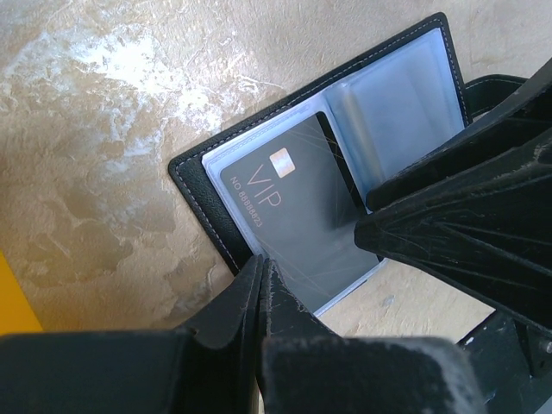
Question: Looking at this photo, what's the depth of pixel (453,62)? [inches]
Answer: 7 in, roughly.

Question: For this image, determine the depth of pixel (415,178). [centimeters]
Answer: The depth is 15 cm.

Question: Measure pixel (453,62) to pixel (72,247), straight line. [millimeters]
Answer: Roughly 200 mm in a straight line.

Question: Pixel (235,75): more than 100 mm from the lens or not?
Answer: Yes

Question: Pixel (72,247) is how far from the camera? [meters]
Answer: Close to 0.13 m.

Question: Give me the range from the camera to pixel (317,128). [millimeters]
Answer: Its depth is about 150 mm.

